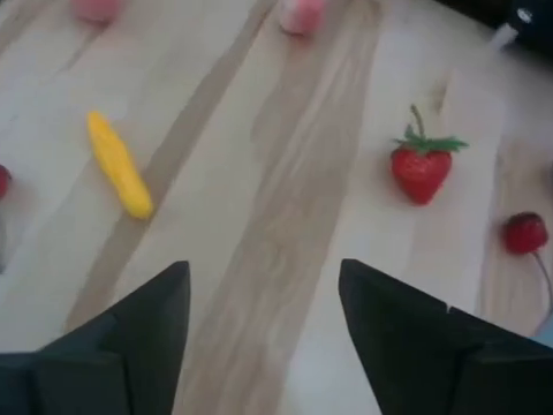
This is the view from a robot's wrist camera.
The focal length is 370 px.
Q1. Tell me how much farther the gripper must advance to line up with the red strawberry at x=419, y=157. Answer in cm. Reply in plain English.
A1. Approximately 10.7 centimeters.

Q2. Tell me how much farther the gripper must advance to line up with the yellow banana. Answer in cm. Reply in plain English.
A2. Approximately 9.0 centimeters.

Q3. Figure out whether the yellow banana lies left or right of the hand. Reply in plain English.
A3. Left, judging by the image.

Q4. What two moves in the plane at right angles to the fingers would put the TCP in line with the red strawberry at x=419, y=157? Answer in cm. Reply in plain English.
A4. That's 9.4 centimeters to the right and 1.0 centimeters up.

Q5. My hand camera: how far up or down to the yellow banana from my aim? Answer in cm. Reply in plain English.
A5. Should be 1.8 centimeters up.

